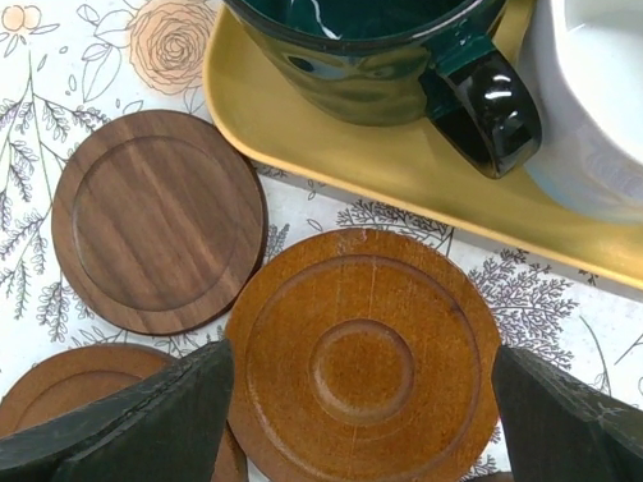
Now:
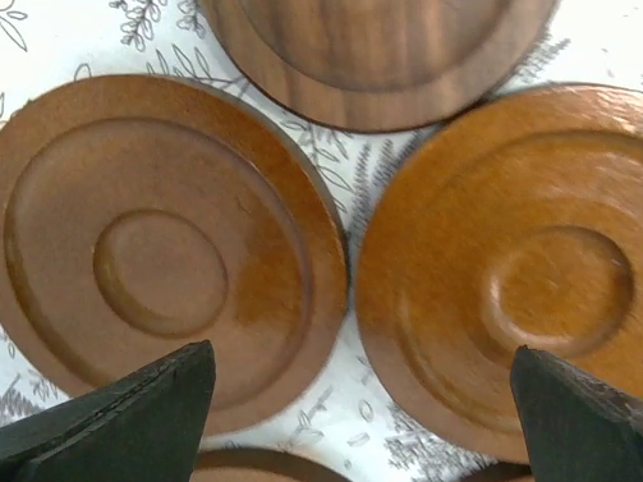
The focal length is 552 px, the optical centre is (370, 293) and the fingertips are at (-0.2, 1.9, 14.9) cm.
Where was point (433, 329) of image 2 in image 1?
[296, 432]
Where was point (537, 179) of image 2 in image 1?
[304, 305]
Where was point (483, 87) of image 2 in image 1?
[247, 271]
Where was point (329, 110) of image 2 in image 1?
[170, 323]
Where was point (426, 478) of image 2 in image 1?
out of view
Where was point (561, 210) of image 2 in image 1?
[330, 316]
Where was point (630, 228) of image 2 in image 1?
[377, 306]
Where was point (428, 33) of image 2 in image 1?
[206, 258]
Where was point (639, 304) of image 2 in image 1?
[416, 351]
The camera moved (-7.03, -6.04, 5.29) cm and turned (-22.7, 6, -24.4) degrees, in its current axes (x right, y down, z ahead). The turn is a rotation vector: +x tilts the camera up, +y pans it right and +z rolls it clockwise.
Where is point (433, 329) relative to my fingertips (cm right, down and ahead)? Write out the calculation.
Match in image 1: (296, 432)
Lens distortion: small
With the camera's turn undone = (296, 432) rotated by (22.7, -6, 24.4) degrees = (233, 161)
Shift in x = 233 - 433 = -200 px
Pixels from centre = 233 - 370 = -137 px
Depth = (focal length × move right - pixels from centre × move ahead) / shift = (552 × (-7.03) - (-137) × 5.29) / (-200) = (-3880.56 - (-724.73)) / (-200) = -3155.83 / (-200) = 15.8 cm
Right of the camera = (x - centre x) × depth / focal length = (433 - 370) × 15.8 / 552 = 1.8 cm
Down from the camera = (y - centre y) × depth / focal length = (329 - 293) × 15.8 / 552 = 1.0 cm
Offset = (right, down, depth) - fingertips = (1.8, 1.0, 15.8) - (-0.2, 1.9, 14.9) = (2.0, -0.9, 0.9) cm
Would closing now pinch that exact spot? maybe
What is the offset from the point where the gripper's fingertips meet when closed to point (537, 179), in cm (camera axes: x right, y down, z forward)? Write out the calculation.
Match in image 1: (304, 305)
Lens distortion: small
With the camera's turn undone = (304, 305) rotated by (22.7, -6, 24.4) degrees = (288, 35)
Shift in x = 288 - 537 = -249 px
Pixels from centre = 288 - 370 = -82 px
Depth = (focal length × move right - pixels from centre × move ahead) / shift = (552 × (-7.03) - (-82) × 5.29) / (-249) = (-3880.56 - (-433.78)) / (-249) = -3446.78 / (-249) = 13.8 cm
Right of the camera = (x - centre x) × depth / focal length = (537 - 370) × 13.8 / 552 = 4.2 cm
Down from the camera = (y - centre y) × depth / focal length = (179 - 293) × 13.8 / 552 = -2.9 cm
Offset = (right, down, depth) - fingertips = (4.2, -2.9, 13.8) - (-0.2, 1.9, 14.9) = (4.4, -4.8, -1.1) cm
Would closing now pinch that exact spot? no
